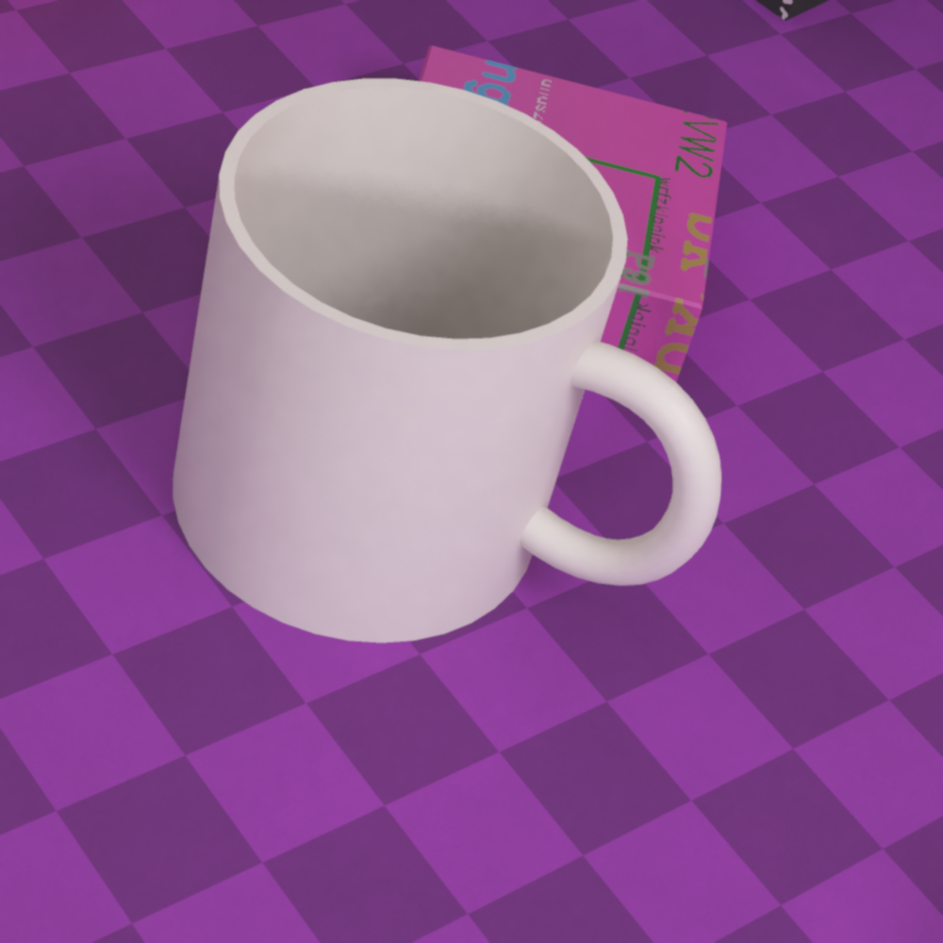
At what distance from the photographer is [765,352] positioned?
608mm

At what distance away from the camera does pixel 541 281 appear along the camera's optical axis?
1.725ft

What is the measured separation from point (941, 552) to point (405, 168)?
6.28 inches

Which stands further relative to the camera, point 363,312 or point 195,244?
point 195,244

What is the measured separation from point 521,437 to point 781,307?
0.525 ft

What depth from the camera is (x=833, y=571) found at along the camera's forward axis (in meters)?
0.557

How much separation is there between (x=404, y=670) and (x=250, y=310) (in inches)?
3.58

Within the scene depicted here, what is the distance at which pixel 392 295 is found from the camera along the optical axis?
21.68 inches

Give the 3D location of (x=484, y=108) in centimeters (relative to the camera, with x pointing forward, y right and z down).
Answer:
(51.0, 0.3, -7.8)

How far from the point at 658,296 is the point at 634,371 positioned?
10.1 centimetres

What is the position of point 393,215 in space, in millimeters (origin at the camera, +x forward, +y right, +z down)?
(534, -17, -57)

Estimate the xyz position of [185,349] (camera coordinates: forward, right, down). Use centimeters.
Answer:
(56.7, -6.8, -2.9)

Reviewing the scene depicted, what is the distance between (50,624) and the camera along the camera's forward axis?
0.501 m

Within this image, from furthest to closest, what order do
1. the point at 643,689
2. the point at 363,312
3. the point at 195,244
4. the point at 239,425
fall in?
the point at 195,244
the point at 363,312
the point at 643,689
the point at 239,425

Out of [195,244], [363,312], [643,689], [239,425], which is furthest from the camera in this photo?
[195,244]

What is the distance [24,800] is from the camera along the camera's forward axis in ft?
1.540

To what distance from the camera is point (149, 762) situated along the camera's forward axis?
0.482 meters

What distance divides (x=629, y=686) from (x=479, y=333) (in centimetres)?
9.0

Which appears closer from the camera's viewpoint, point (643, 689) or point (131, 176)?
point (643, 689)

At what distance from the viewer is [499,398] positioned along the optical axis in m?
0.468

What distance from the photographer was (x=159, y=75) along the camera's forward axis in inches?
25.13

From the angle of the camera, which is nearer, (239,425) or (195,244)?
(239,425)
